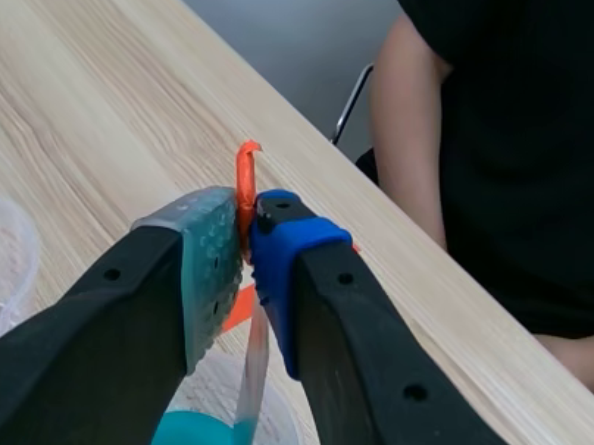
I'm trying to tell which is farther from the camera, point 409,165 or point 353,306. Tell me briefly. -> Of point 409,165 and point 353,306, the camera is farther from point 409,165.
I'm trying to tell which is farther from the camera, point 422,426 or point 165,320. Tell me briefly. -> Of point 422,426 and point 165,320, the camera is farther from point 165,320.
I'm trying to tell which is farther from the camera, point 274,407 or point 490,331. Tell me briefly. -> Of point 274,407 and point 490,331, the camera is farther from point 490,331.
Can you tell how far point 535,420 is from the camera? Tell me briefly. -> Point 535,420 is at a depth of 39.0 cm.
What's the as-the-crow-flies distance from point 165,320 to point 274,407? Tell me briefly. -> Measured in 3D, the distance from point 165,320 to point 274,407 is 26.8 cm.
